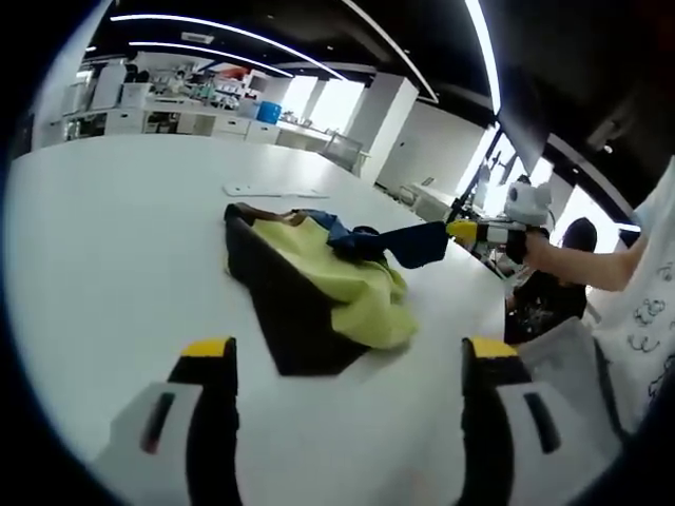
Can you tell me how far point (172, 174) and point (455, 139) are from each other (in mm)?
5373

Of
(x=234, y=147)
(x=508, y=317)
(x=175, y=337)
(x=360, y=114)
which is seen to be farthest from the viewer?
(x=360, y=114)

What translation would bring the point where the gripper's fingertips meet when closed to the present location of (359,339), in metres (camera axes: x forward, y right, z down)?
(0.083, 0.014, 0.042)

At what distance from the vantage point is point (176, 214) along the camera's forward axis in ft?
0.884

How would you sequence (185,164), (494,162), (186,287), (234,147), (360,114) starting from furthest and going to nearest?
(360,114) > (494,162) > (234,147) > (185,164) > (186,287)

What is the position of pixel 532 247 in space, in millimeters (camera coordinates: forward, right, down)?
(271, 304, 1)

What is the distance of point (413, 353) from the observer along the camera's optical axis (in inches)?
9.73

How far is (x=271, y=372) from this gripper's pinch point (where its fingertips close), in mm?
93

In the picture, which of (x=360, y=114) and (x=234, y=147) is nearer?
(x=234, y=147)

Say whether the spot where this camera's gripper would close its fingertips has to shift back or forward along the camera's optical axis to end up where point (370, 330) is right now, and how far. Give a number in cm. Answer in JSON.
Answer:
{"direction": "forward", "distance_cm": 8.1}

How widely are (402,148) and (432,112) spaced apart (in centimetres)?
125.7

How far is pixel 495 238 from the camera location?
0.287 meters

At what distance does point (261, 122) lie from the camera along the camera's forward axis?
6.710ft

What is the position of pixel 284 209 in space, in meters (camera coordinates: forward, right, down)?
(0.436, -0.128, -0.076)

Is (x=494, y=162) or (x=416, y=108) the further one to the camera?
(x=416, y=108)

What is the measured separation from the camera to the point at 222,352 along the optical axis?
0.267 feet

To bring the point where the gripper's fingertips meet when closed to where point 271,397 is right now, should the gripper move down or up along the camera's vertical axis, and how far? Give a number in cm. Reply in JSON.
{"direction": "down", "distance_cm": 7.2}

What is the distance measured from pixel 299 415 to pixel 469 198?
3.642 feet

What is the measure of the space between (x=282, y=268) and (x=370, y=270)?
12.0 centimetres

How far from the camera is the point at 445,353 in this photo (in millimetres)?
265

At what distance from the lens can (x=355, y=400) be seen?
0.553 ft

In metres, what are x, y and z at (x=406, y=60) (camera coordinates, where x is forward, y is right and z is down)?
(2.725, 1.026, -3.215)

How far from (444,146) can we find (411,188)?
2995 millimetres

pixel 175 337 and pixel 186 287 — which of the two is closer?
pixel 175 337

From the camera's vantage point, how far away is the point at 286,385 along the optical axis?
15.7cm

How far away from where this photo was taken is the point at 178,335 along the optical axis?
0.142 metres

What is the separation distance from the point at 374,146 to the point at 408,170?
116.8cm
